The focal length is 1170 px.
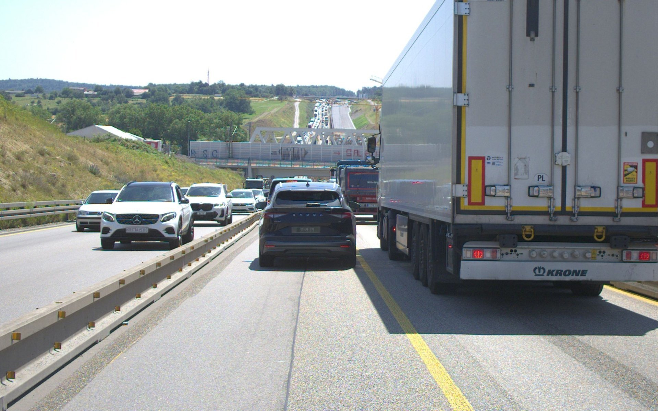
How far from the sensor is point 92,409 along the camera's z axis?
7973mm

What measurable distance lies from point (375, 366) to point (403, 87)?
14.4 meters

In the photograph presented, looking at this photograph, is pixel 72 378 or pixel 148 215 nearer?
pixel 72 378

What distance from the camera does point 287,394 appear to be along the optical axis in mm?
8597

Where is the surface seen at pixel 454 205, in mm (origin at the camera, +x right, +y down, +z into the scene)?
(1552, 52, 14312)

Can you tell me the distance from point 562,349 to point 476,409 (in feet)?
10.6

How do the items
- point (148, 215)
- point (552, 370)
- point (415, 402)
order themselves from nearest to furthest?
point (415, 402) < point (552, 370) < point (148, 215)

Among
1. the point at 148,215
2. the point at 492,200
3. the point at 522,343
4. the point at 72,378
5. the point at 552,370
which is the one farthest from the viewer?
the point at 148,215

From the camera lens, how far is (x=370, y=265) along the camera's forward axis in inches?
891

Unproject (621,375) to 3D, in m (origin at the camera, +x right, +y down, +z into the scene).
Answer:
(2.43, 1.42, 9.68)

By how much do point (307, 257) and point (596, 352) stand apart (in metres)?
10.5

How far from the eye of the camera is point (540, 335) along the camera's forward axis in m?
12.4

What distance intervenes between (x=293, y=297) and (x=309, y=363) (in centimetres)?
587

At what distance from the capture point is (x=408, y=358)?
10.4m

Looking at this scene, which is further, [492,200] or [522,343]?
[492,200]

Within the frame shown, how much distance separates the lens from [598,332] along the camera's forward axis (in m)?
12.6

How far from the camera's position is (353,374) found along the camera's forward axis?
943cm

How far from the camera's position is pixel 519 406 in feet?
27.1

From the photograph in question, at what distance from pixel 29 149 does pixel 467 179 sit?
204 ft

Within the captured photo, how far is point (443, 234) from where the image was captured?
15.7 metres

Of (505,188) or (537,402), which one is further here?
(505,188)

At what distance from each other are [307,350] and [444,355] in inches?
49.6

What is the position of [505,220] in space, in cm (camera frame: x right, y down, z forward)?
(200, 22, 1313)
